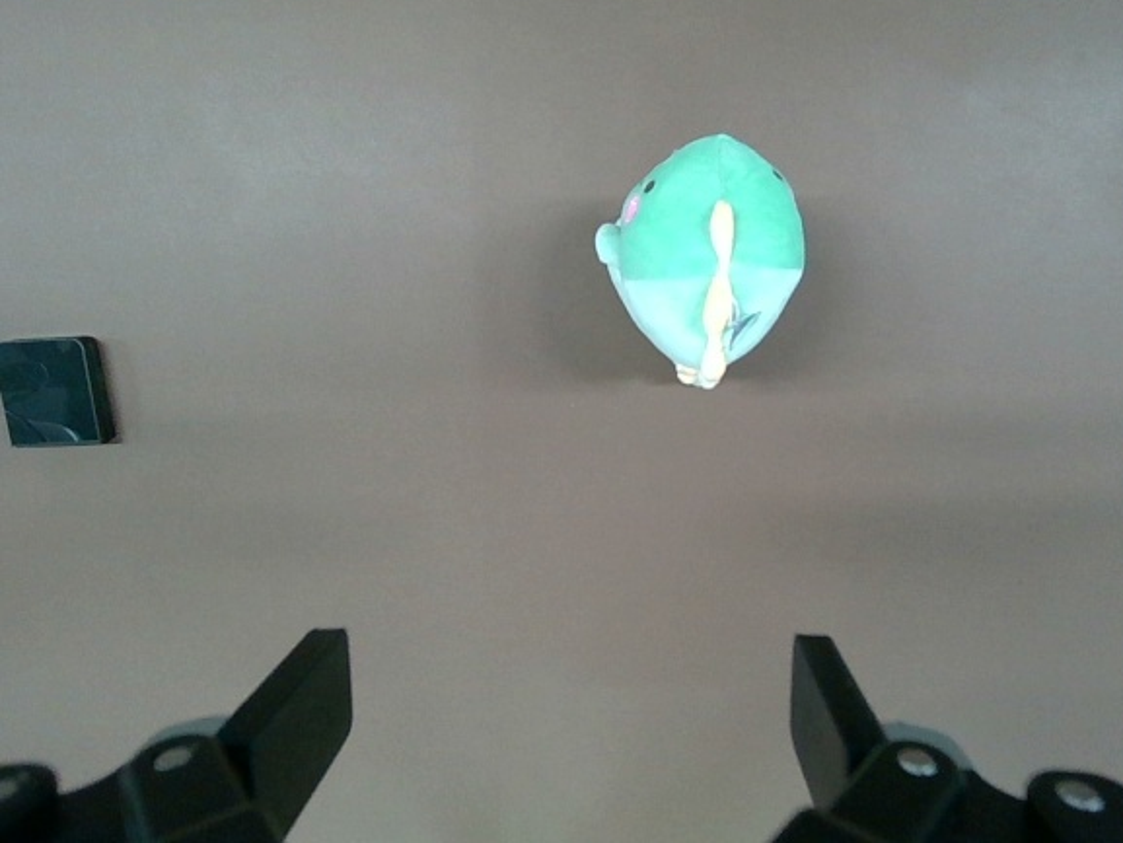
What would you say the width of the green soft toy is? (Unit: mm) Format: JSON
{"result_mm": 114}
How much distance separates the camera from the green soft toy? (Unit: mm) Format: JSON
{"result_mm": 384}
